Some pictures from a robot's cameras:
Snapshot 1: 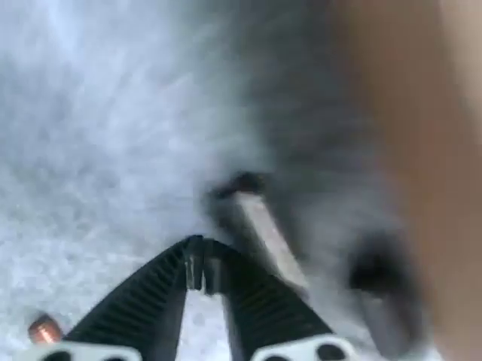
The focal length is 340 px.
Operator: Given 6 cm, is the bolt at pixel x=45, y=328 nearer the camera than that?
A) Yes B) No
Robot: B
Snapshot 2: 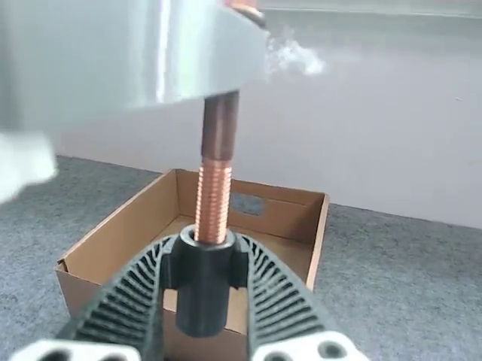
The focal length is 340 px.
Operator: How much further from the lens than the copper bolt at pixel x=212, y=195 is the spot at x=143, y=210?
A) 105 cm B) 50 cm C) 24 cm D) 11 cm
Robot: C
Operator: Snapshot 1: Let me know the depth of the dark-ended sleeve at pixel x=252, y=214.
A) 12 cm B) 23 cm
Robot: A
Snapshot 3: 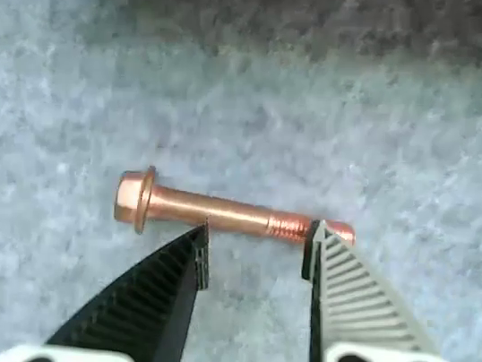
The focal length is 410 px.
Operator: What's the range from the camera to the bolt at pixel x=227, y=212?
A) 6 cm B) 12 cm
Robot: B
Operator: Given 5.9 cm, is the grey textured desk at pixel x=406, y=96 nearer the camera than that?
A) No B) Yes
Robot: A
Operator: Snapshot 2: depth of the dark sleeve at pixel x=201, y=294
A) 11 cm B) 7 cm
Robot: A
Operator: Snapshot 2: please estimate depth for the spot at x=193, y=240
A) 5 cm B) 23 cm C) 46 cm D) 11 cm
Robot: D
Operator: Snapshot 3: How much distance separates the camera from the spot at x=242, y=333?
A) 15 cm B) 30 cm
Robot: A
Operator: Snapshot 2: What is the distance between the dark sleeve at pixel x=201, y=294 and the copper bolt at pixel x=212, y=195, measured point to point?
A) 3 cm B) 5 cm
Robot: A
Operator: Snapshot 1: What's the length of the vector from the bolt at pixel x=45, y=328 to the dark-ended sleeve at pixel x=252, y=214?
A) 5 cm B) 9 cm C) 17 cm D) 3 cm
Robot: B
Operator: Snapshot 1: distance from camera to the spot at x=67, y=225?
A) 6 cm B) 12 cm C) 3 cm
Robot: B
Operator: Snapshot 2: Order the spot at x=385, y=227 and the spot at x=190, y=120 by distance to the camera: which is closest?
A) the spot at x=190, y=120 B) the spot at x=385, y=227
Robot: B
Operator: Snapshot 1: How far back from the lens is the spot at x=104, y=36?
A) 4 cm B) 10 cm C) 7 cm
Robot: B
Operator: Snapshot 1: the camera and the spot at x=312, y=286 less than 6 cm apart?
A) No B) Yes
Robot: A
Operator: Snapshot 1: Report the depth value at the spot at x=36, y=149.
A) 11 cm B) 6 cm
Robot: A
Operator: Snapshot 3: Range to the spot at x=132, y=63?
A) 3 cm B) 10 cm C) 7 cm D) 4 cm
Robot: B
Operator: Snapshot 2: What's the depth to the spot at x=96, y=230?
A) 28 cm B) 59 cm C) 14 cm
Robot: A
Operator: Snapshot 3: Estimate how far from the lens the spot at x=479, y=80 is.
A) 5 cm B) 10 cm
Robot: B
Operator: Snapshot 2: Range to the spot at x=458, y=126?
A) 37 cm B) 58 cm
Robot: A
